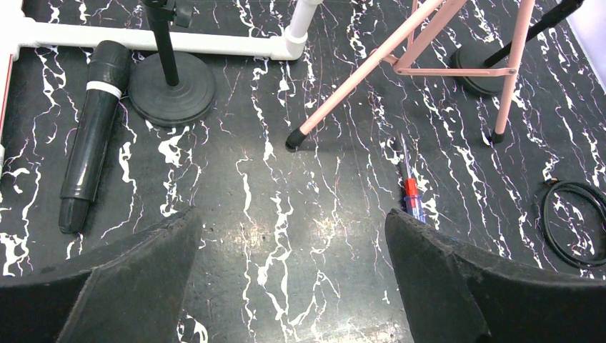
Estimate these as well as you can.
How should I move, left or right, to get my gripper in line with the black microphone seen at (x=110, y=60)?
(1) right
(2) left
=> (2) left
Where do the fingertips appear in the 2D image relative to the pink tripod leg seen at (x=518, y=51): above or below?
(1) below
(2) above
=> (1) below
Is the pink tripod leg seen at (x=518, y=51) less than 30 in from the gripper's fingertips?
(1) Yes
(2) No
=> (1) Yes
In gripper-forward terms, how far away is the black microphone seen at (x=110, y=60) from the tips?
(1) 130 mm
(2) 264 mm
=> (2) 264 mm
